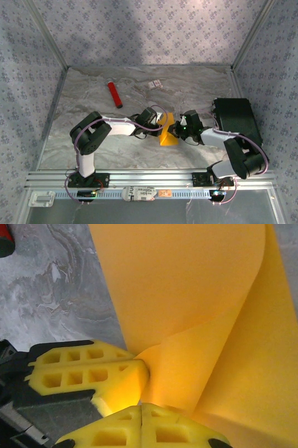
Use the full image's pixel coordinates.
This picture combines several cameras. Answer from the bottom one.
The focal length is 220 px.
Question: Compute the x-y correction (tool frame, no approach) needed to point the gripper at the sheet at 194,283.
(A) 2.3 cm right / 5.1 cm down (B) 2.3 cm right / 5.1 cm up (C) 2.3 cm left / 5.1 cm down (D) 2.3 cm left / 5.1 cm up
Answer: B

Question: Tell me whether the jaws would still fall short of the sheet at 194,283 once pushed 1 cm along their axis.
(A) No (B) Yes
Answer: B

